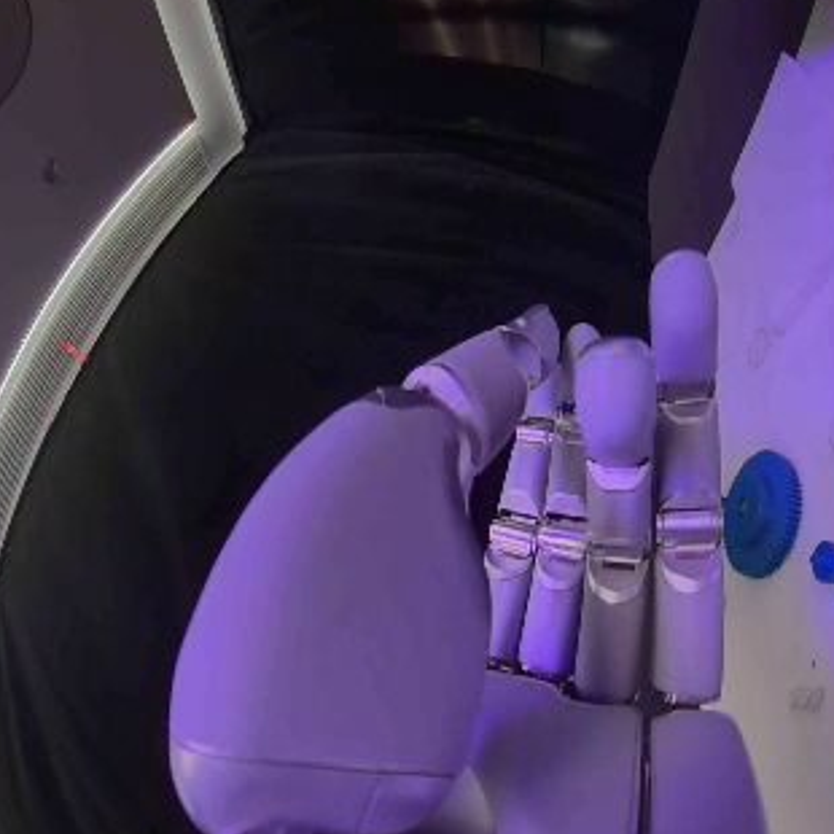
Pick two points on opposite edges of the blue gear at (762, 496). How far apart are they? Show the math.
True size ~ 5.8 cm
Edges: (762, 450), (762, 577)
Apparent size = 577 - 450 = 127 px
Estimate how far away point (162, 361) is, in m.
0.955
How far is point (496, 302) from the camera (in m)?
0.812
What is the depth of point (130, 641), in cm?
63.3
